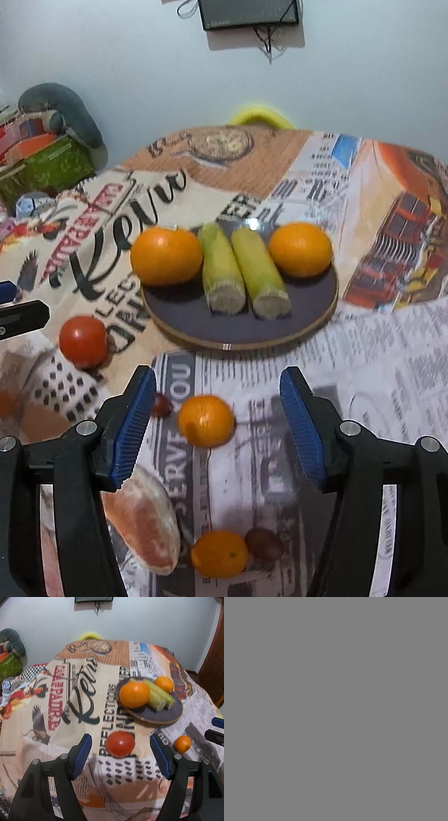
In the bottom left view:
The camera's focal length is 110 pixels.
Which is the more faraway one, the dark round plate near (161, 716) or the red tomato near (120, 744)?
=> the dark round plate
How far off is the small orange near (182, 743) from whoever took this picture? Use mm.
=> 181mm
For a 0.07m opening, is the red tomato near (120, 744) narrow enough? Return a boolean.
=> true
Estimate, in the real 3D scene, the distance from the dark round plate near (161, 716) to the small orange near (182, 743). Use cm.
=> 8.8cm
